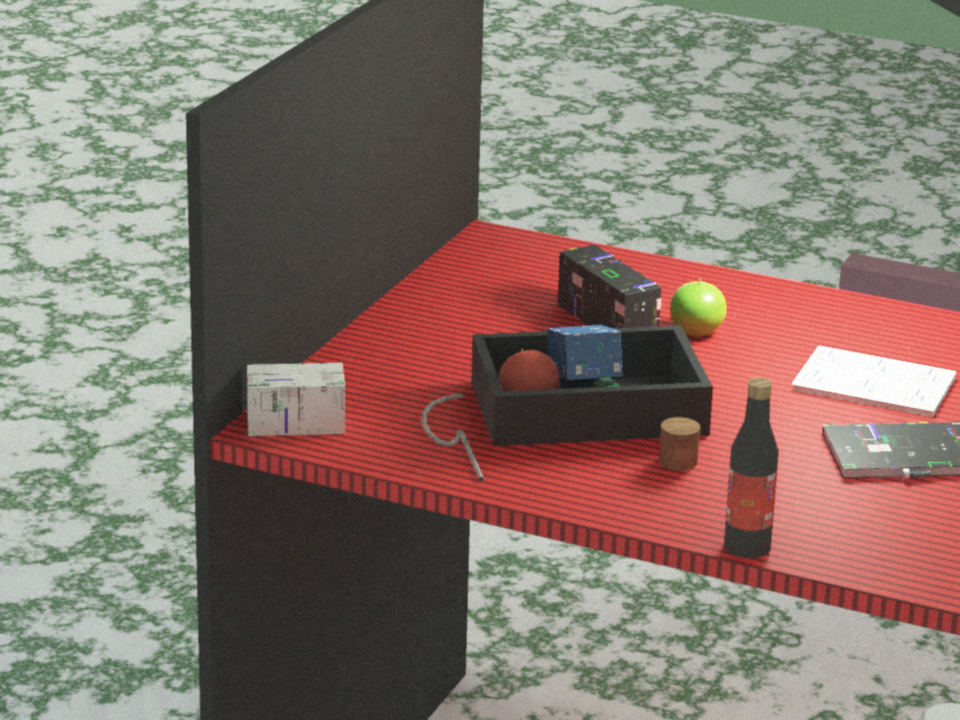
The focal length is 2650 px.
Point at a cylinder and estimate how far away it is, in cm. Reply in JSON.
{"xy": [679, 444], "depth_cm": 351.8}
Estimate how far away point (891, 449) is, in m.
3.575
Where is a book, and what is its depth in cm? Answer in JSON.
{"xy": [874, 381], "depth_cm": 377.4}
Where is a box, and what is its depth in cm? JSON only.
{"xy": [295, 399], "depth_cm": 357.7}
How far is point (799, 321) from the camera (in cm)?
398.0
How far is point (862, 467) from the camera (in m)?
3.525
